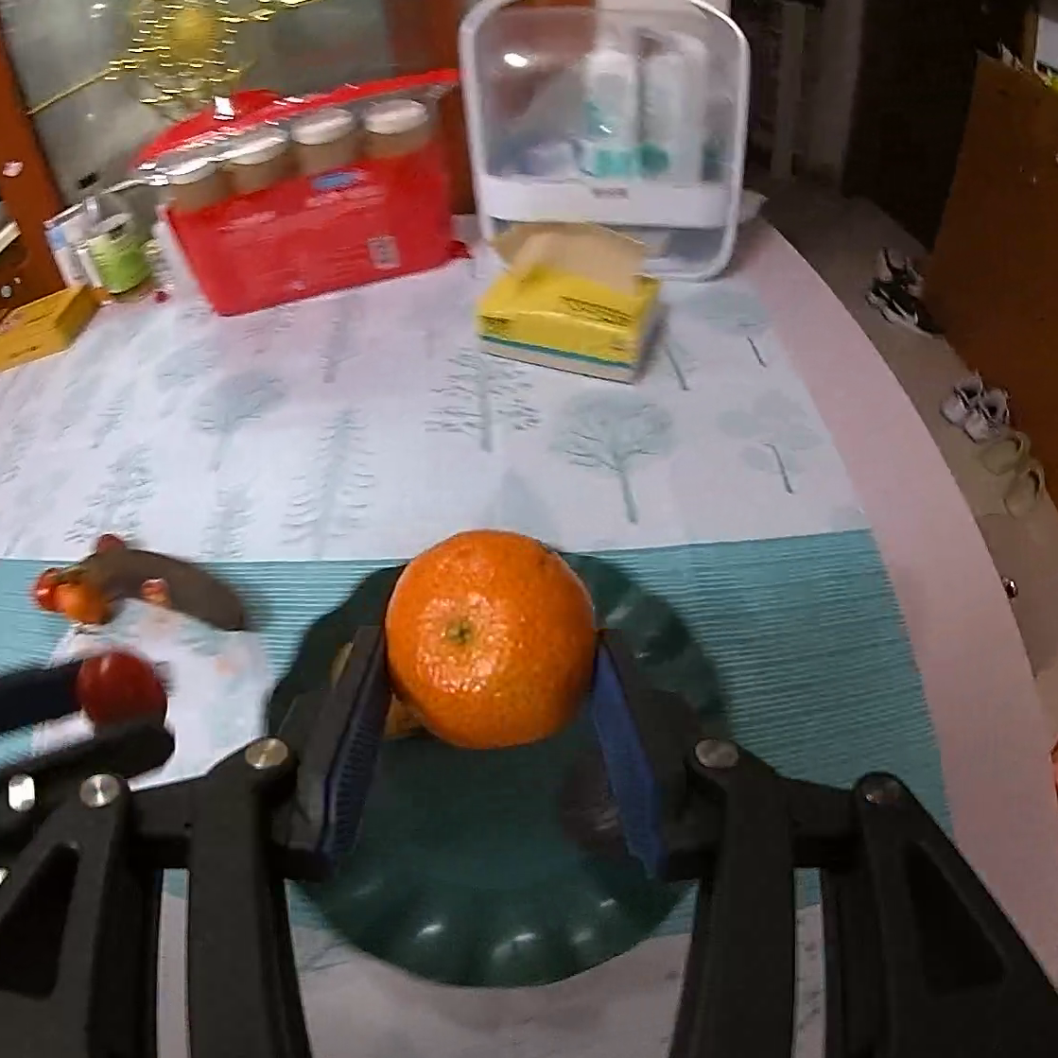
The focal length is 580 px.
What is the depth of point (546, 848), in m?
0.24
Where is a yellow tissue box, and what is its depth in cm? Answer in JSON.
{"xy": [573, 303], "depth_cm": 42.8}
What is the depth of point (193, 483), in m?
0.43
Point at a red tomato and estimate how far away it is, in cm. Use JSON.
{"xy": [116, 688], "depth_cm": 13.1}
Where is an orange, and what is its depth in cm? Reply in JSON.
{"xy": [489, 615], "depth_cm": 10.6}
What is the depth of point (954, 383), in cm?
141.3
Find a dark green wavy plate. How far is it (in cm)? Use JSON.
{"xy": [489, 867], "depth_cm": 23.8}
